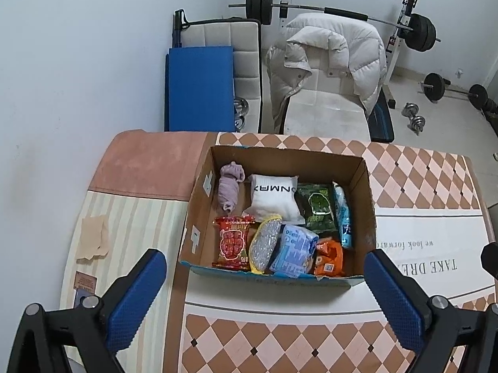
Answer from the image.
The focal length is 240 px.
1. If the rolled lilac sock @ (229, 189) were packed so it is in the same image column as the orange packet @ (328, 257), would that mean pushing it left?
No.
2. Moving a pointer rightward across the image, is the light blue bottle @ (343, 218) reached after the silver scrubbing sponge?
Yes.
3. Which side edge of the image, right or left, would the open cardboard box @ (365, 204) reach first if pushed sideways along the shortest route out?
Right.
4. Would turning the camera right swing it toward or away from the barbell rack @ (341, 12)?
Toward.
